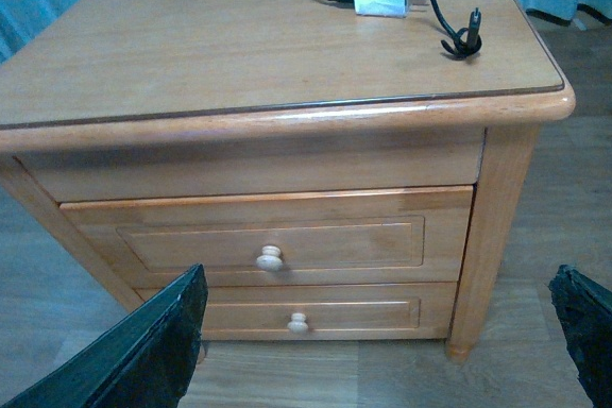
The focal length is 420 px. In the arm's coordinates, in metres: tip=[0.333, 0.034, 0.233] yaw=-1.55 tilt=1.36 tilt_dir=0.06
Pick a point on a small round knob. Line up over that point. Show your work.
Small round knob: at (268, 260)
Going straight down, the gripper lands at: (386, 399)
Error right in the picture: about -0.104 m
Error up in the picture: about 0.182 m
Picture right, in the arm's axes = (cos(yaw), sin(yaw)) = (cos(-1.55), sin(-1.55)) = (0.021, -1.000)
Picture up, in the arm's axes = (-sin(yaw), cos(yaw)) = (1.000, 0.021)
Move = error right * picture right + error up * picture up = -0.104 * (0.021, -1.000) + 0.182 * (1.000, 0.021) = (0.180, 0.108) m
Target = tip + move = (0.333, 0.034) + (0.180, 0.108) = (0.513, 0.142) m
Length of the move = sqrt(0.180^2 + 0.108^2) = 0.210 m
Lined up to begin with (within 0.02 m)? 0.210 >= 0.02, so no
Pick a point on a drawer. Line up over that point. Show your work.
Drawer: at (376, 236)
Going straight down, the gripper lands at: (386, 399)
Error right in the picture: about -0.002 m
Error up in the picture: about 0.196 m
Picture right, in the arm's axes = (cos(yaw), sin(yaw)) = (cos(-1.55), sin(-1.55)) = (0.021, -1.000)
Picture up, in the arm's axes = (-sin(yaw), cos(yaw)) = (1.000, 0.021)
Move = error right * picture right + error up * picture up = -0.002 * (0.021, -1.000) + 0.196 * (1.000, 0.021) = (0.196, 0.006) m
Target = tip + move = (0.333, 0.034) + (0.196, 0.006) = (0.529, 0.040) m
Length of the move = sqrt(0.196^2 + 0.006^2) = 0.196 m
Lined up to begin with (within 0.02 m)? 0.196 >= 0.02, so no
